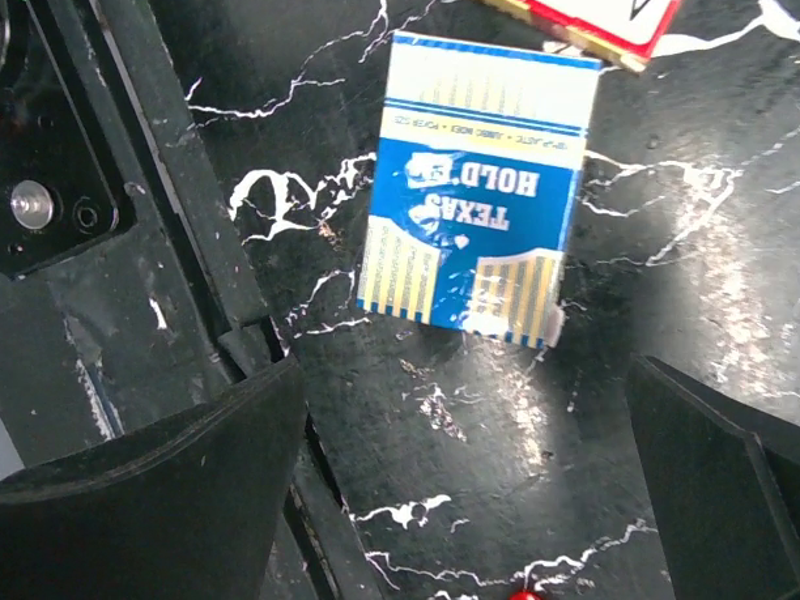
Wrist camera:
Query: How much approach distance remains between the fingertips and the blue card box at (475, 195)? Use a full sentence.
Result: Looking down the gripper's axis, the fingertips are behind the blue card box at (475, 195) by 5.8 centimeters.
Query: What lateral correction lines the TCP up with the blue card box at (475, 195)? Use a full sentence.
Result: The left-right offset of the blue card box at (475, 195) with respect to the end effector is 0.3 centimeters to the right.
